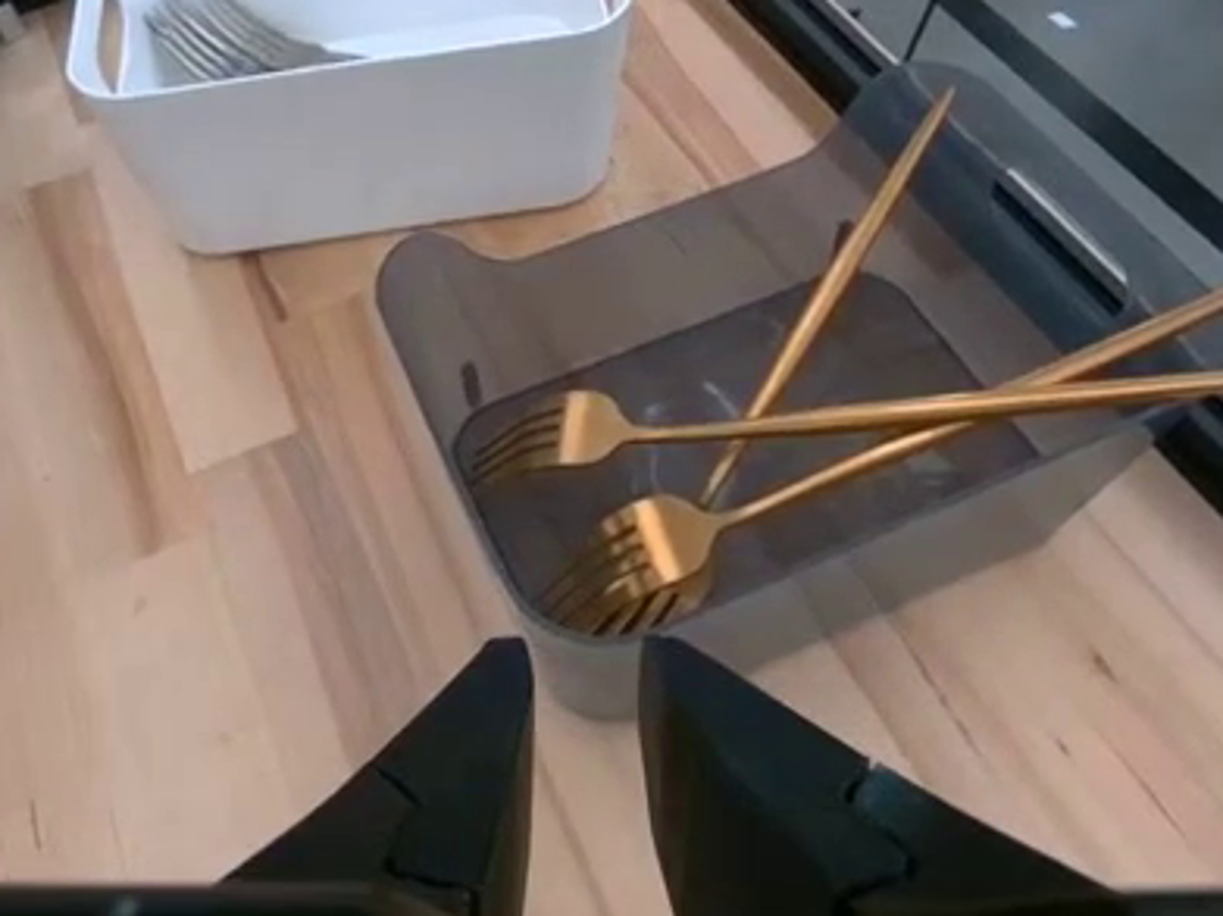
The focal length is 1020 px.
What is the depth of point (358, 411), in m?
0.361
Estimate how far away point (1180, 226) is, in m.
1.416
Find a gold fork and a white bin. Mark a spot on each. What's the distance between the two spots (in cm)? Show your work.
Gold fork: pixel (630, 583), depth ≈ 28.6 cm
White bin: pixel (451, 129), depth ≈ 35.3 cm
Gap in the image plane ≈ 16.2 cm
Depth gap = 35.3 - 28.6 = 6.7 cm
Total distance = sqrt(gap in the image plane^2 + depth gap^2) = sqrt(16.2^2 + 6.7^2) = 17.5 cm
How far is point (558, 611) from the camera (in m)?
0.302
